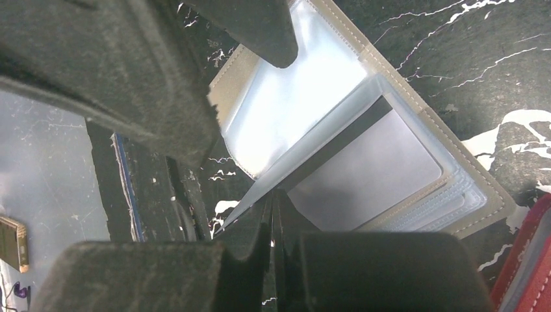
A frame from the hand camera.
Query: is the spot at pixel (236, 114) behind the spot at pixel (493, 189) depth-wise
1: Yes
2: No
Result: 1
Query: What's the camera's distance to the spot at pixel (175, 201)?
1: 0.804 meters
2: 0.250 meters
3: 0.449 meters
Result: 2
Query: Which is farther out, the spot at pixel (307, 261) or the spot at pixel (449, 69)?
1: the spot at pixel (307, 261)
2: the spot at pixel (449, 69)
Result: 2
Query: Which one is more in the foreground, the spot at pixel (365, 191) or the spot at pixel (104, 237)?
1: the spot at pixel (104, 237)
2: the spot at pixel (365, 191)
Result: 2
Query: how far between the spot at pixel (104, 237) and the spot at pixel (307, 261)
1: 0.132 meters
2: 0.346 meters
3: 0.561 meters
4: 0.213 meters
Result: 2
